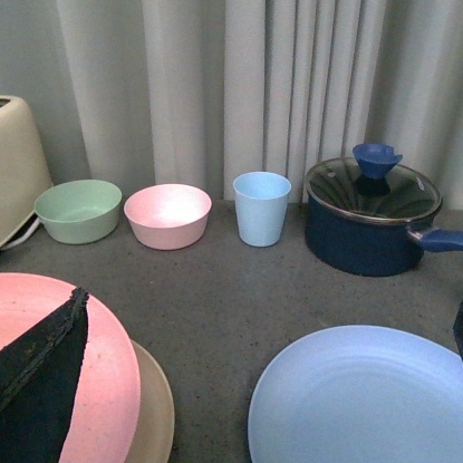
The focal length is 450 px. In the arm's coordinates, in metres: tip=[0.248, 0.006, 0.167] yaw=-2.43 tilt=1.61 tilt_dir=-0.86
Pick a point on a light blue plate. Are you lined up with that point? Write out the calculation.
Light blue plate: pixel (365, 412)
Spot straight below the gripper: below the picture
Offset right in the picture: about 0.098 m
Offset up in the picture: about 0.175 m
Picture right, in the arm's axes = (cos(yaw), sin(yaw)) = (cos(-2.43), sin(-2.43)) = (-0.757, -0.653)
Picture up, in the arm's axes = (-sin(yaw), cos(yaw)) = (0.653, -0.757)
Move = offset right * picture right + offset up * picture up = 0.098 * (-0.757, -0.653) + 0.175 * (0.653, -0.757) = (0.040, -0.196) m
Goal = tip + move = (0.248, 0.006) + (0.040, -0.196) = (0.288, -0.190) m
Distance to move = sqrt(0.040^2 + (-0.196)^2) = 0.200 m
Lined up (within 0.02 m)? 0.200 >= 0.02, so no
